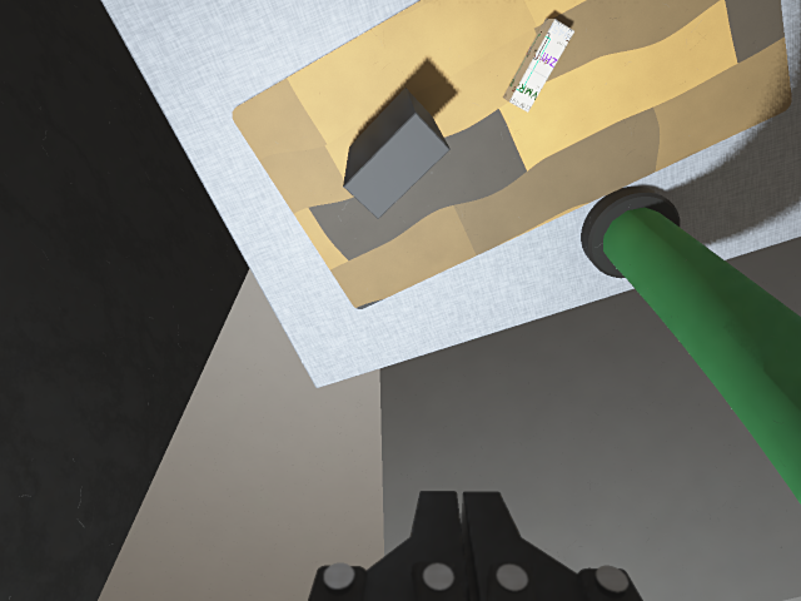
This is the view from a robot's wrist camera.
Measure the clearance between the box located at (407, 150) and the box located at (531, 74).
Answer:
62 mm
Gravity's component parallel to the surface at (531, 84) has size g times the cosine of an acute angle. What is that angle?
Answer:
90 degrees
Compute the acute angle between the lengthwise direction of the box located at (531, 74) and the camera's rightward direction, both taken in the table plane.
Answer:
64 degrees
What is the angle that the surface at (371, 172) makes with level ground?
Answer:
1 degree
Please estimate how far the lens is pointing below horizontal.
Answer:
60 degrees
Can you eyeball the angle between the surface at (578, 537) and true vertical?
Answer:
0 degrees
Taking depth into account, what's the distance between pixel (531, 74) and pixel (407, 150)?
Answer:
146 mm
